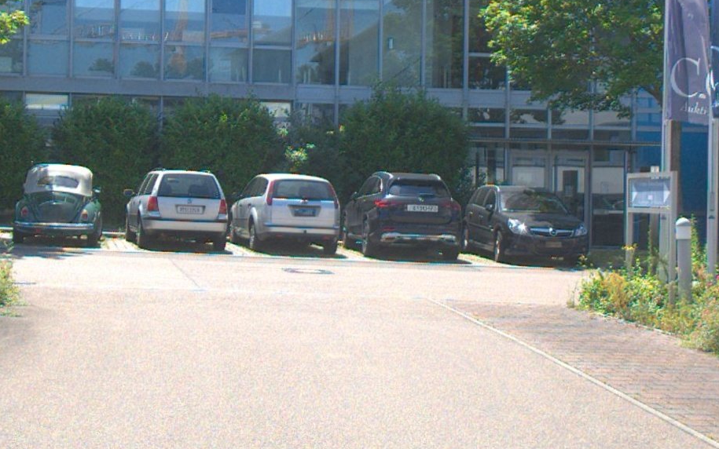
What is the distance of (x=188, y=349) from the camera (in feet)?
36.0

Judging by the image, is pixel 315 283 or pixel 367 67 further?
pixel 367 67

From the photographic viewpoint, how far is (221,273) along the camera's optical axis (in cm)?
1952

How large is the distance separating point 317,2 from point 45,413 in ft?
90.8

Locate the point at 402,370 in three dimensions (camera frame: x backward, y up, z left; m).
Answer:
(-10.17, -1.10, -0.34)

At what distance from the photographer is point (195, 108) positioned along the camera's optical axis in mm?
30236

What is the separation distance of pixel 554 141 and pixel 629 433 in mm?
26652

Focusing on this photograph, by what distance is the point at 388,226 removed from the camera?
968 inches

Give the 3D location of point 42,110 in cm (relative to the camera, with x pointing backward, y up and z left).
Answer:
(-3294, 287, 834)

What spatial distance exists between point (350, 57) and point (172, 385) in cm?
2827

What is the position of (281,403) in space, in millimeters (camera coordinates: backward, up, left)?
(-8586, -1155, 527)

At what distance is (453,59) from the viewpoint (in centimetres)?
4016

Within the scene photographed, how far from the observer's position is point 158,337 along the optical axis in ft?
38.5

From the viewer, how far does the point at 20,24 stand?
26.7 meters

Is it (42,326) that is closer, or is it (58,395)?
(58,395)

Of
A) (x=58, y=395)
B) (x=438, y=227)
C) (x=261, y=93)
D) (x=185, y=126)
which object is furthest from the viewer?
(x=261, y=93)

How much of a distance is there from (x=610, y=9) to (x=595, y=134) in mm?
13550

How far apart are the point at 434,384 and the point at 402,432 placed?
1.88 m

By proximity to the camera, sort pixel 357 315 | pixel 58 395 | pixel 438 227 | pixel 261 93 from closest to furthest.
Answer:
pixel 58 395, pixel 357 315, pixel 438 227, pixel 261 93

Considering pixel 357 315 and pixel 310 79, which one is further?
pixel 310 79

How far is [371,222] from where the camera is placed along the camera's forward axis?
82.8ft

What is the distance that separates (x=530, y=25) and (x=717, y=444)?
75.6 feet

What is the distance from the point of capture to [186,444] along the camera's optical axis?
721 cm
